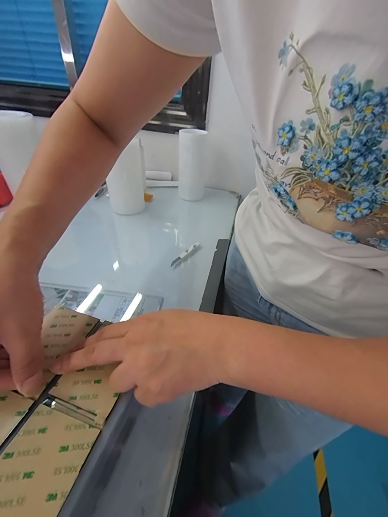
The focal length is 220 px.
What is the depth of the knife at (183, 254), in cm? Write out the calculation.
Edge pixels: (170, 266), (199, 243)
Real span across the view ≈ 8.7 cm
Span in the image = √((199 − 170)² + (266 − 243)²) = 37 px
Depth = focal length × real span ÷ span in the image = 220 × 8.7 ÷ 37 = 51.7 cm
